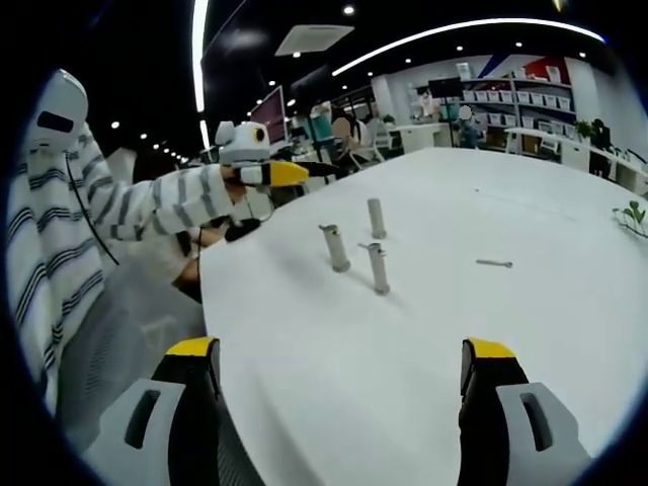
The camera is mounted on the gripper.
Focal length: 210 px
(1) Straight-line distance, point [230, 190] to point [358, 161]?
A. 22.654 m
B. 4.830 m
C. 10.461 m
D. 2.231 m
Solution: D.
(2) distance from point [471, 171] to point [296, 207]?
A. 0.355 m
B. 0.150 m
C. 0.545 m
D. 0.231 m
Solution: C.
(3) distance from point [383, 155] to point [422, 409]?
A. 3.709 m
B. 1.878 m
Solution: A.
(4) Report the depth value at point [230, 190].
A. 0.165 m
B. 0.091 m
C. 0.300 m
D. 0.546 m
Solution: C.
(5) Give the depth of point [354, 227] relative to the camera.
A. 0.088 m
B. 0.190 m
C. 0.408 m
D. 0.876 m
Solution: C.
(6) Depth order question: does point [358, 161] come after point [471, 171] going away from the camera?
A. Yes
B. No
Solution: A.
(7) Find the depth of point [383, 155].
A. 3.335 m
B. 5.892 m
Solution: A.
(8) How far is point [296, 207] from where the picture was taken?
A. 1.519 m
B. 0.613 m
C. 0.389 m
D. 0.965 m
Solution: B.
